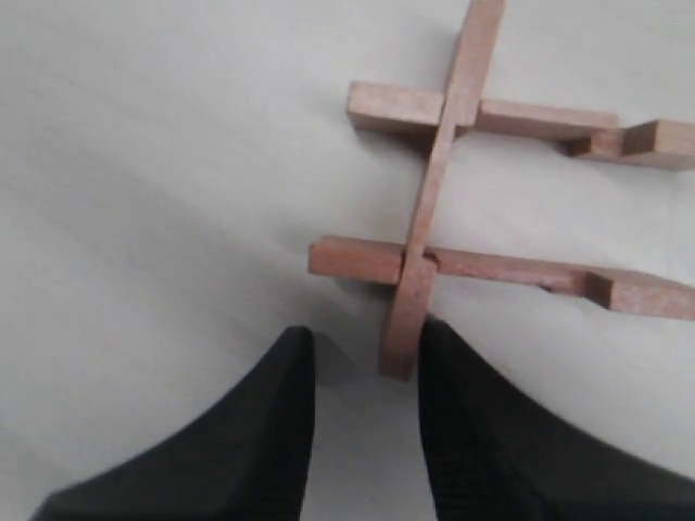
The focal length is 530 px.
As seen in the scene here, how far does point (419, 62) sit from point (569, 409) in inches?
3.52

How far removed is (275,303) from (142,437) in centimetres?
4.7

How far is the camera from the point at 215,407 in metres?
0.082

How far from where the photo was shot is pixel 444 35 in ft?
0.414

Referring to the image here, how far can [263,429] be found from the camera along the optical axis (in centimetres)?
7.4

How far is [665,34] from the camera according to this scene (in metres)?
0.123

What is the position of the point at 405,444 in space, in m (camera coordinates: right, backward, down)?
(0.014, -0.130, 0.050)

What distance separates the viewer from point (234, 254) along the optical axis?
0.131 meters

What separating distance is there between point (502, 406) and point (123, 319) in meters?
0.095

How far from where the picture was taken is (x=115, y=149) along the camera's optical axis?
132 millimetres

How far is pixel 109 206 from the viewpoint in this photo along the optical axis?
0.435ft

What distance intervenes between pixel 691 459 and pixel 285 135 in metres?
0.123

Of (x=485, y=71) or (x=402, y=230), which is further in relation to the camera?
(x=402, y=230)

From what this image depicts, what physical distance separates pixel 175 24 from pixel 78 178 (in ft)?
0.146

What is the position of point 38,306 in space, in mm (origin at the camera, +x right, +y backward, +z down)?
(-77, -135, 17)

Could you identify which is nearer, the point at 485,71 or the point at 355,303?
the point at 485,71

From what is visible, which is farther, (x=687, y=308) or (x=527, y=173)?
(x=527, y=173)

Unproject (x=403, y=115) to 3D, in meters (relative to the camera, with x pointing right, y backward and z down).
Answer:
(0.011, -0.099, -0.023)

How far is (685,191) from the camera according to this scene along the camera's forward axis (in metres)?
0.124

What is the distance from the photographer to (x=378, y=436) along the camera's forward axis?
0.429ft

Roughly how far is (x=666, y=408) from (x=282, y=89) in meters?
0.117
